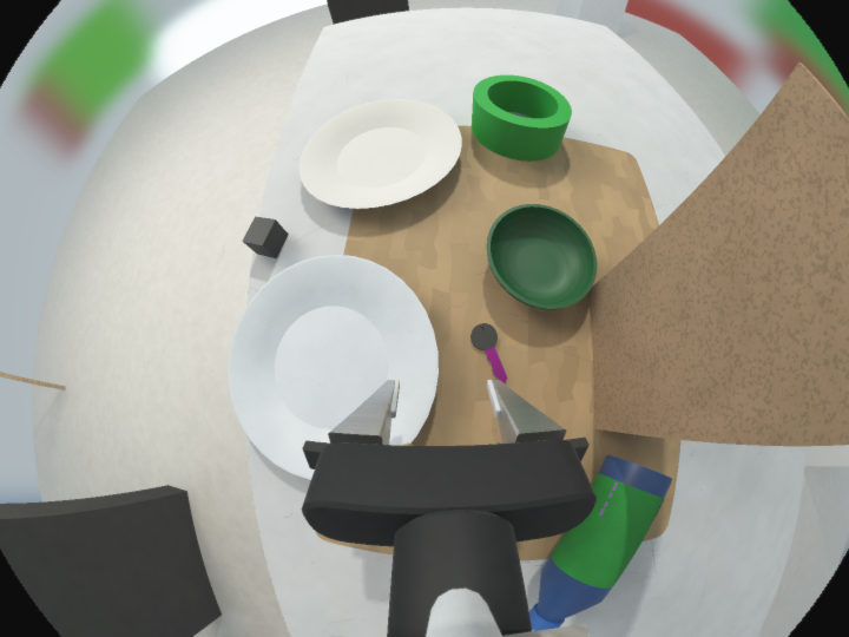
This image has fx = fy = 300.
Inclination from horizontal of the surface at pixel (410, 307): 27 degrees
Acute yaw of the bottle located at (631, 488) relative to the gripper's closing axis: 62 degrees
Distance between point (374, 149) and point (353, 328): 19.7 cm
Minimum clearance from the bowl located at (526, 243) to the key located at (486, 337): 2.8 cm
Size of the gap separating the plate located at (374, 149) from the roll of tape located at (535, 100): 2.1 cm
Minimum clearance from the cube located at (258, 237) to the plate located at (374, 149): 4.1 cm
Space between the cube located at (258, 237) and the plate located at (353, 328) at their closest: 3.3 cm
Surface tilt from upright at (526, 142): 0 degrees
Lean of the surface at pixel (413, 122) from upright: 64 degrees
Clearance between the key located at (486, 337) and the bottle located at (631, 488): 9.9 cm
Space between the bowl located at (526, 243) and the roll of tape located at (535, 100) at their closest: 7.8 cm
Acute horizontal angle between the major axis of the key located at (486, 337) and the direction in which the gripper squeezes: 60 degrees
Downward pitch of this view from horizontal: 74 degrees
